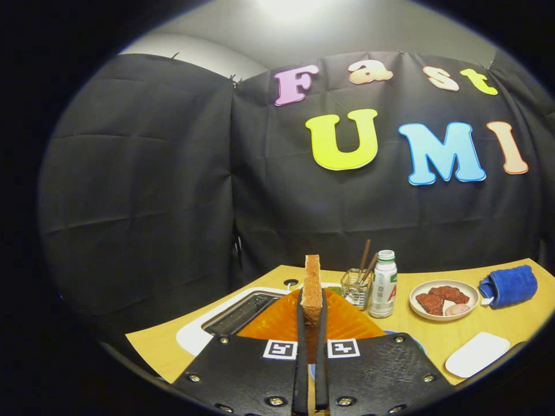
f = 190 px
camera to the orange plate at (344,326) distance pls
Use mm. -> about 76 mm
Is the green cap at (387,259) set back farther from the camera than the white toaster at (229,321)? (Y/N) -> Y
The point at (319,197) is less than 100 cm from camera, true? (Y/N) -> Y
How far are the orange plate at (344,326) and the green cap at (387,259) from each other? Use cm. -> about 30.4 cm
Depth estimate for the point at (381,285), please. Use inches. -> about 12.2 in
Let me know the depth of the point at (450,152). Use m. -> about 0.449 m
